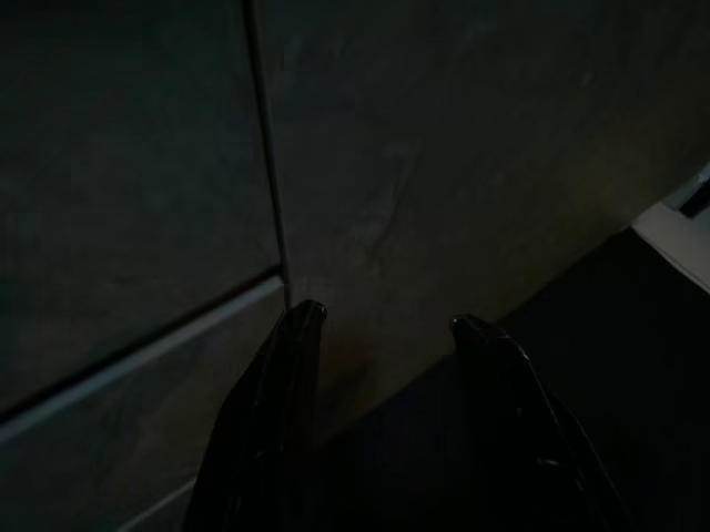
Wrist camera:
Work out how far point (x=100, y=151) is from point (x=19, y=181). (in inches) about 0.8 inches
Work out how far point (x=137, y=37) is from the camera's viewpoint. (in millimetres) about 106 millimetres
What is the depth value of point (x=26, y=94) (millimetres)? about 101 millimetres
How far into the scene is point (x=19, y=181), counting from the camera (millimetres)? about 114 millimetres
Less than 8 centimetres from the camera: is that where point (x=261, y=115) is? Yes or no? no
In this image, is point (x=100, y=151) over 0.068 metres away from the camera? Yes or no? yes
